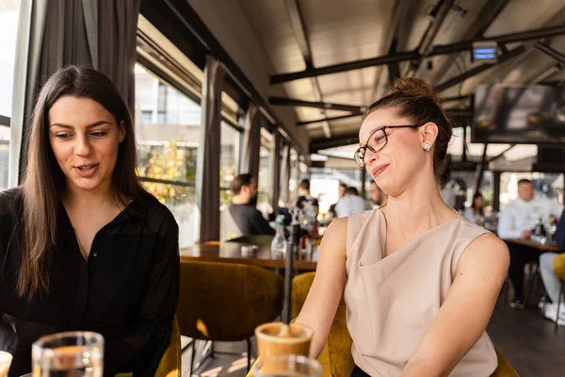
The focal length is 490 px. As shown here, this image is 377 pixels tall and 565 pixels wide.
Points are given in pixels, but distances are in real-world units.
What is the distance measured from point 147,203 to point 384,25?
6.43 metres

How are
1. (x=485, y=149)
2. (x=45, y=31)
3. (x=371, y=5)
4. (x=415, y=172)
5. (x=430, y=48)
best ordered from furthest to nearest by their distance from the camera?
1. (x=485, y=149)
2. (x=430, y=48)
3. (x=371, y=5)
4. (x=45, y=31)
5. (x=415, y=172)

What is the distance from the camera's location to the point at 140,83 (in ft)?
13.4

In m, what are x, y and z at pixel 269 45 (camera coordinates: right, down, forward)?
(-0.19, -2.14, 7.30)

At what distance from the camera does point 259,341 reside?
0.70 metres

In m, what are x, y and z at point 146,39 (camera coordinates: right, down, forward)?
(-1.11, -1.22, 3.97)

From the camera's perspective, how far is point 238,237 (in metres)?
4.70

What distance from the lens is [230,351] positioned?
3.90m

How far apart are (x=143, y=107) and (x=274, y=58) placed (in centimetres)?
415

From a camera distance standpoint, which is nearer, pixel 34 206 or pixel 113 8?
pixel 34 206

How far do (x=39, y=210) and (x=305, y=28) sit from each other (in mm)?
5781

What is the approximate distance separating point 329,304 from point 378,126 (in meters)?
0.55

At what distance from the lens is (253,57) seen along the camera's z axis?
6914 mm

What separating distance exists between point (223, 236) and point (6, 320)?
4628 millimetres

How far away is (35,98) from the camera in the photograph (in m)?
2.16

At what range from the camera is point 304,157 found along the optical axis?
16594 millimetres

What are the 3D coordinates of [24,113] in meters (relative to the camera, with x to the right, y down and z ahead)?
(-1.15, -0.33, 2.16)

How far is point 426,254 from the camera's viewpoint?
54.4 inches

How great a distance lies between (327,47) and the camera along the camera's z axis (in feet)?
25.1

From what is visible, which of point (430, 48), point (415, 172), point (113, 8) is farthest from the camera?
point (430, 48)

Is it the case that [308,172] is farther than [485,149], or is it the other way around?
[308,172]

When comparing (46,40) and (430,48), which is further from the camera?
(430,48)

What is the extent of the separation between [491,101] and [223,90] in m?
4.49
